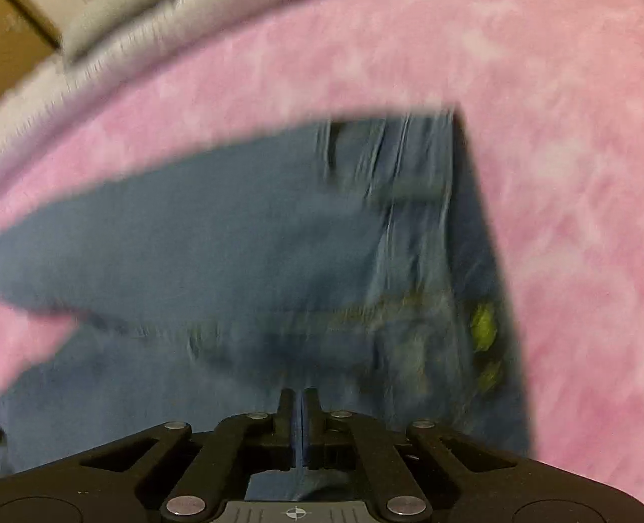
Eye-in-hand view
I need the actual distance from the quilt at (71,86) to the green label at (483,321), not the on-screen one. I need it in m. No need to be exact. 0.86 m
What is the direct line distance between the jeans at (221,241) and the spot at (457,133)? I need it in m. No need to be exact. 0.20 m
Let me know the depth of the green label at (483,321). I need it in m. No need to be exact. 0.19 m
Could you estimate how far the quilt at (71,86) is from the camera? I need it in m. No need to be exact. 0.60 m
